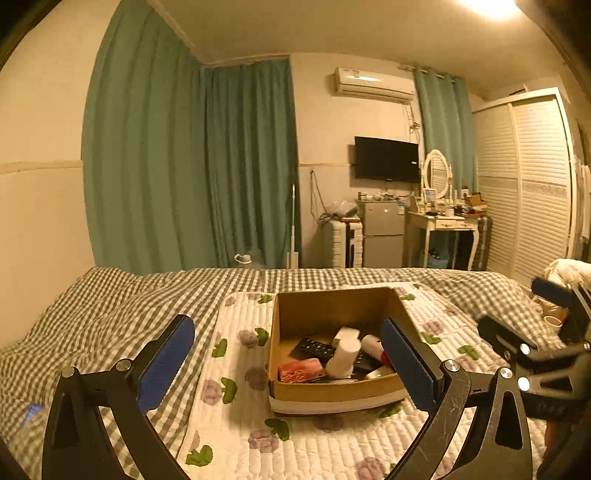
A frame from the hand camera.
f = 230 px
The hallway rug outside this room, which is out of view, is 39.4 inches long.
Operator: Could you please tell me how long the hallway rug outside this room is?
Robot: The hallway rug is 39.4 inches long.
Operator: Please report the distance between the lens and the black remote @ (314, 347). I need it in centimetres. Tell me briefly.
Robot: Somewhere near 39.0 cm.
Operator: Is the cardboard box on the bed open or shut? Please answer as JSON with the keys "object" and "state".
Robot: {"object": "cardboard box", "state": "open"}
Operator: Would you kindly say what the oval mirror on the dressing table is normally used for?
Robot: It is normally used for looking at one's reflection, such as when grooming or putting on makeup.
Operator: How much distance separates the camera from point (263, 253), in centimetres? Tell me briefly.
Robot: Depth: 240.4 cm.
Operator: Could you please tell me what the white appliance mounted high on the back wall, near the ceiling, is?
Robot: It is an air conditioner.
